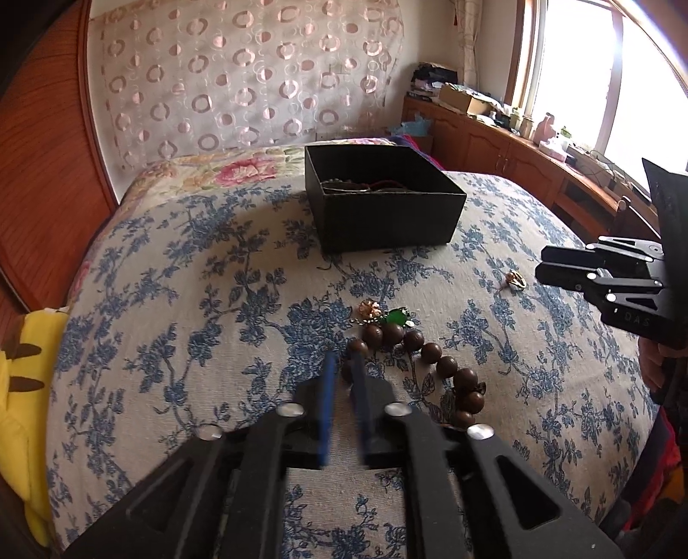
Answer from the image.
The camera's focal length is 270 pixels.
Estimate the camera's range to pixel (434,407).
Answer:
The camera is 141 millimeters from pixel (434,407).
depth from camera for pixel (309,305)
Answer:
Roughly 186 millimeters from the viewpoint.
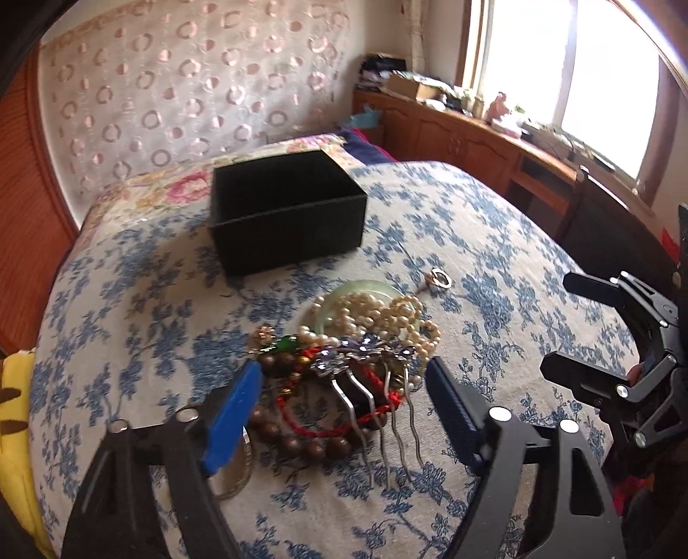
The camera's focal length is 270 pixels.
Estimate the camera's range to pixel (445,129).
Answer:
The camera is 1250 millimeters from pixel (445,129).
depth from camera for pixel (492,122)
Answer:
Roughly 1026 millimeters from the viewpoint.
